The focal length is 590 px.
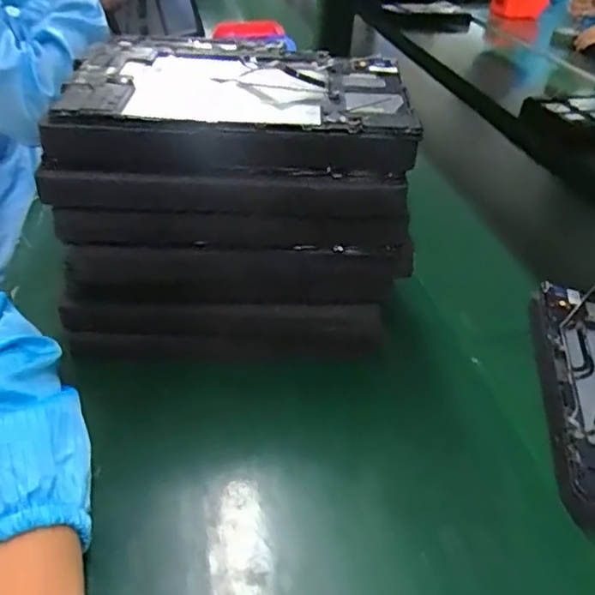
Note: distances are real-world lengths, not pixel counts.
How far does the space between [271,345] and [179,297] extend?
0.272 feet

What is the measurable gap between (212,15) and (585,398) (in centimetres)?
151.6

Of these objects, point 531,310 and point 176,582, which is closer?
point 176,582

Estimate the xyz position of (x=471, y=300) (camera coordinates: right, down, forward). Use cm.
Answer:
(14.6, 0.3, 49.2)

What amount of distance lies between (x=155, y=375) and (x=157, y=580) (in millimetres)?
185

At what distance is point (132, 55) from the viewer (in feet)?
1.51

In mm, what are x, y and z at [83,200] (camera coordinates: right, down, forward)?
(-142, -65, 392)

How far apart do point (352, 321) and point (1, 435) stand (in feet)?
0.87

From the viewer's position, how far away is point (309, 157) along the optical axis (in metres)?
0.39

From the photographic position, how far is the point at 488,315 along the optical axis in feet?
1.65

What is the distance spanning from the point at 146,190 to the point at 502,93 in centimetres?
217.6

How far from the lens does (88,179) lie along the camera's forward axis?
387 millimetres

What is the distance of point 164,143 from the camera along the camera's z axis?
0.38 metres

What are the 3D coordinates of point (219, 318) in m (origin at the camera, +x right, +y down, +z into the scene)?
(-0.061, 0.016, 0.458)

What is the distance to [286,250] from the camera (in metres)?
0.42

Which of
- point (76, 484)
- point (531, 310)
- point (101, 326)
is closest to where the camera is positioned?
point (76, 484)

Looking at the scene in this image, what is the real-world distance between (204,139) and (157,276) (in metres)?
0.11

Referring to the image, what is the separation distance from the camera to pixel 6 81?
68.1 cm

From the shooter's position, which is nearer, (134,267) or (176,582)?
(176,582)

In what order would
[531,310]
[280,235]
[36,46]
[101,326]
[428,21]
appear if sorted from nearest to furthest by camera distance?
[280,235]
[101,326]
[531,310]
[36,46]
[428,21]

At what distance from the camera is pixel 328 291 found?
1.484 ft

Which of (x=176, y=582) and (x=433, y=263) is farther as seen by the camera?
(x=433, y=263)

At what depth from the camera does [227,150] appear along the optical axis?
384 millimetres
